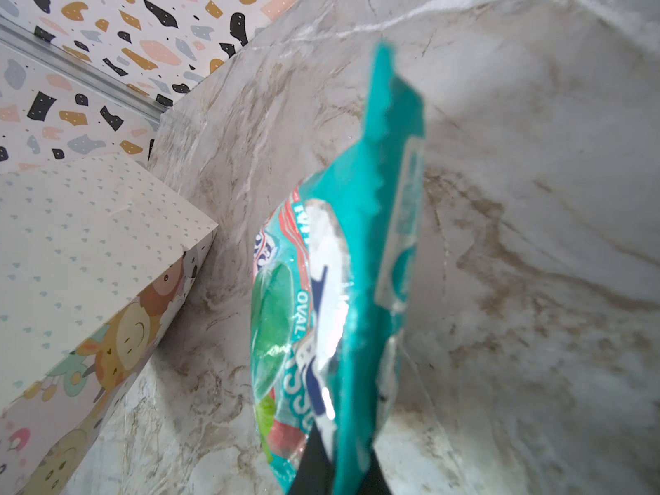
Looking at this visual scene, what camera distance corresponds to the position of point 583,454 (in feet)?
0.273

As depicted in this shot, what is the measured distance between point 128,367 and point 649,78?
312mm

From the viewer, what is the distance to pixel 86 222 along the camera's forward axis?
205mm

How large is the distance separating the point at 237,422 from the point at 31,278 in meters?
0.151

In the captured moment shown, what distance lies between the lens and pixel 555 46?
113 millimetres

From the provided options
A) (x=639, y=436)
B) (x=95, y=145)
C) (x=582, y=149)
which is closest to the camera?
(x=639, y=436)

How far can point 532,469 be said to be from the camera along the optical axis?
9.0 centimetres

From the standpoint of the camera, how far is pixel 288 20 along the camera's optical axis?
0.976ft

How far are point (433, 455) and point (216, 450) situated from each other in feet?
0.572

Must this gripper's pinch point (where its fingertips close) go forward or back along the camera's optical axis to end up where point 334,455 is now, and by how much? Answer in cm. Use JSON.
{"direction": "back", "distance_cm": 3.3}

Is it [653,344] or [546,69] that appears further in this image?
[546,69]

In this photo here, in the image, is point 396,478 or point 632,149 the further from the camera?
point 396,478

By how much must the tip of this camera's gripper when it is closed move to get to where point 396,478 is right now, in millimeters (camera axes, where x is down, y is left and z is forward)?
(44, -27, 25)

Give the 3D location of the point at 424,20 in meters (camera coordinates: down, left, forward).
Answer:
(-0.131, -0.058, 0.167)

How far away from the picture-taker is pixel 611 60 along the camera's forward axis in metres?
0.099

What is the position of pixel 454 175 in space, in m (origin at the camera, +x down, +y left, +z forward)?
(-0.032, -0.060, 0.132)

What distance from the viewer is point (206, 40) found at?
433mm

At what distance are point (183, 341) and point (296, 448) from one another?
0.253m

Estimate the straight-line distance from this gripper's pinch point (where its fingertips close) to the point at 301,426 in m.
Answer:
0.014

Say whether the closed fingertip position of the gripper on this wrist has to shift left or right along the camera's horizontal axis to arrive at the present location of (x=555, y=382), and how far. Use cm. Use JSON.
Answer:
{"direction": "right", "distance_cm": 7.4}

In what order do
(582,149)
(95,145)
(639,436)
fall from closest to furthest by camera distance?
(639,436), (582,149), (95,145)

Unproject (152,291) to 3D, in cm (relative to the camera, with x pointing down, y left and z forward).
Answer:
(3.1, 13.4, 21.4)

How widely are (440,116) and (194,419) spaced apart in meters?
0.287

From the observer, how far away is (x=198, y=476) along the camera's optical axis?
22.1cm

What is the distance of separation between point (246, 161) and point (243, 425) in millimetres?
222

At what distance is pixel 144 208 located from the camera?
24.9 cm
